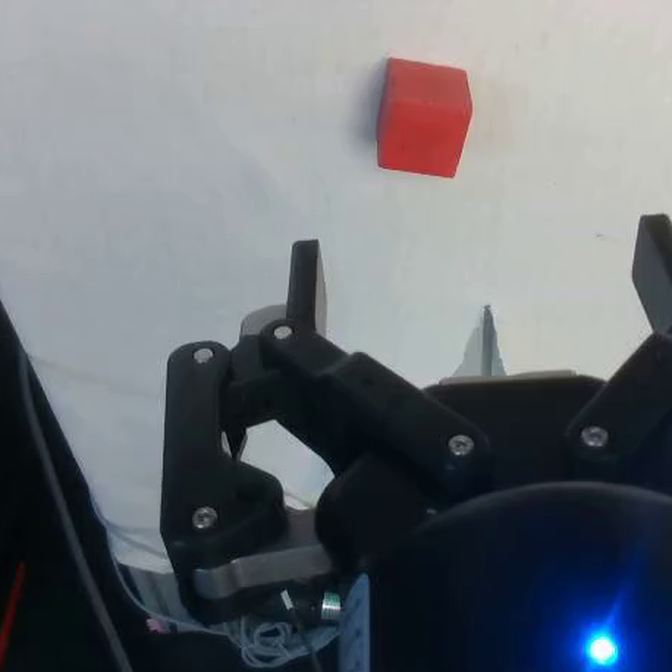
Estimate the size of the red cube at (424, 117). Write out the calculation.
Actual span: about 6.6 cm
Edge pixels: (416, 173), (433, 65)
Apparent span = sqrt((433 - 416)^2 + (173 - 65)^2) = 109 px
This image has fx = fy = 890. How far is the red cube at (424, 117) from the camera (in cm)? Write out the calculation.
Distance from the camera = focal length * actual span / apparent span = 890 * 6.6 / 109 = 53.9 cm
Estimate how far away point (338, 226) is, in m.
0.650
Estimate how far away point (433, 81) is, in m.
0.544
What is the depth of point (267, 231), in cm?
65.2
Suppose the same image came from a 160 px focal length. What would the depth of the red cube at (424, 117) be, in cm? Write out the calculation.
Distance from the camera = focal length * actual span / apparent span = 160 * 6.6 / 109 = 9.7 cm
